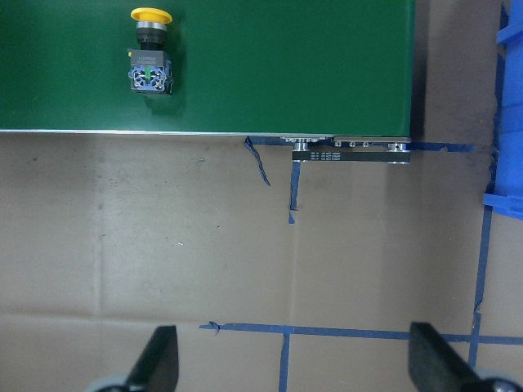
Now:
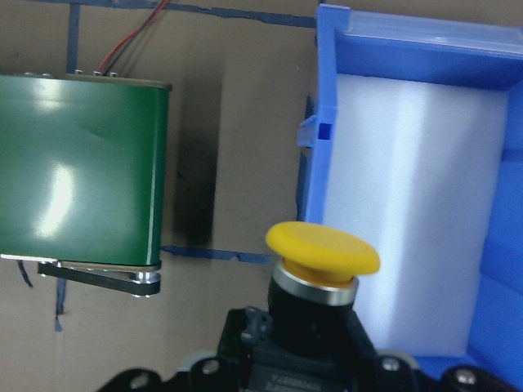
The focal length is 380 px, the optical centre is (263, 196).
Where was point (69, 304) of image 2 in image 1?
[301, 199]
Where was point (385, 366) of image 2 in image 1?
on the gripper
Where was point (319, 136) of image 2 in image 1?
out of view
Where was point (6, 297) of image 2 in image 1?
[245, 198]
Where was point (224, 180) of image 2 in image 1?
[433, 81]
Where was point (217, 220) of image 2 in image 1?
[429, 115]
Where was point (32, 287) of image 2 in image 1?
[269, 186]
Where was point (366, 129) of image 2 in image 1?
out of view
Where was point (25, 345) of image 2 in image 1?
[262, 240]
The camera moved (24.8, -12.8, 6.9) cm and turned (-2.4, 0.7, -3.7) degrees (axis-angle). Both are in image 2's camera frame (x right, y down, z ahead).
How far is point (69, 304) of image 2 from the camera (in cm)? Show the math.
Match in image 1: (301, 199)
Lens distortion: small
Corrected for the turn = (301, 199) rotated by (2.4, -0.7, 3.7) degrees = (297, 185)
Parallax in x = 297 - 69 = 228 px
Pixels from centre = 297 - 263 = 34 px
Depth = (focal length * move right - pixels from centre * move ahead) / parallax = (380 * 24.8 - 34 * 6.9) / 228 = (9424 - 234.6) / 228 = 9189.4 / 228 = 40.3 cm
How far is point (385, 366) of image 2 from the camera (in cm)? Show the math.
Match in image 1: it moves with the camera, so can't triangulate
Depth: about 10.9 cm
